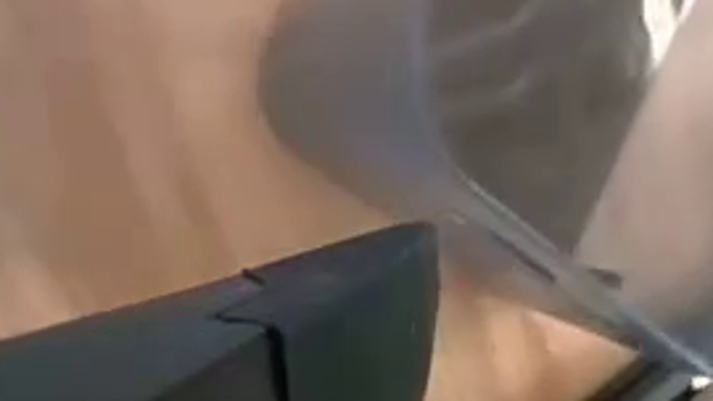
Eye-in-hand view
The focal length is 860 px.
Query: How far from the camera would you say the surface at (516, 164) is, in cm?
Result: It's about 26.3 centimeters away.
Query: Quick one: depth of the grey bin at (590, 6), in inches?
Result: The grey bin at (590, 6) sits about 10.7 inches away.
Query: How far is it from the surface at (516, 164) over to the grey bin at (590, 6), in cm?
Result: Roughly 6.0 centimeters.
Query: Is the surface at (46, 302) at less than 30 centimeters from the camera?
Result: yes
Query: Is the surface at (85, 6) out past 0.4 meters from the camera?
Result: no
